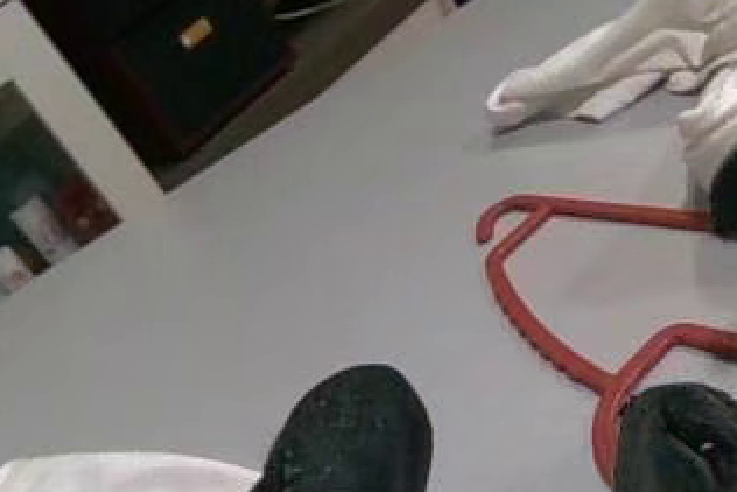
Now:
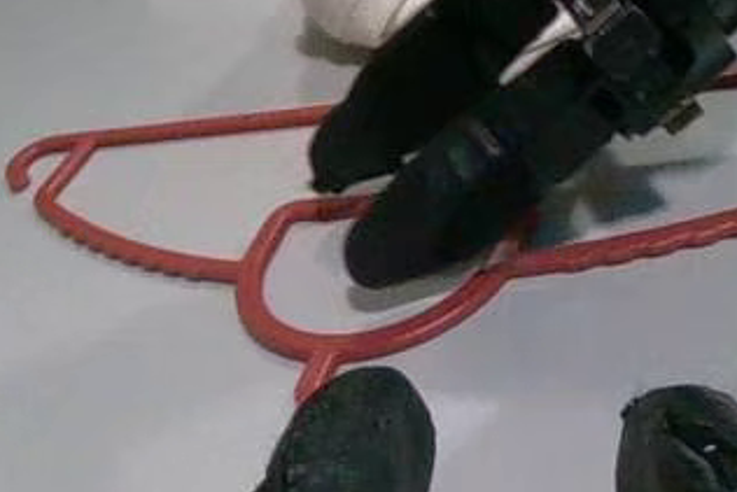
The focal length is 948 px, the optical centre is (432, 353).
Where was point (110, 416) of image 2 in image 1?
out of view
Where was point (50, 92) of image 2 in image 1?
[424, 257]
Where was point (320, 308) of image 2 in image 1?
out of view
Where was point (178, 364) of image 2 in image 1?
out of view
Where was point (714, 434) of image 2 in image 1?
on the gripper
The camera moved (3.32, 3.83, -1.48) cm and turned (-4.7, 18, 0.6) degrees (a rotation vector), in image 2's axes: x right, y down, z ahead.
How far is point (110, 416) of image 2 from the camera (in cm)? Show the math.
In image 1: out of view, so can't triangulate
Depth ≈ 23.8 cm
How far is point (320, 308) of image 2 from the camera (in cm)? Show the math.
In image 1: out of view, so can't triangulate
Depth ≈ 24.2 cm
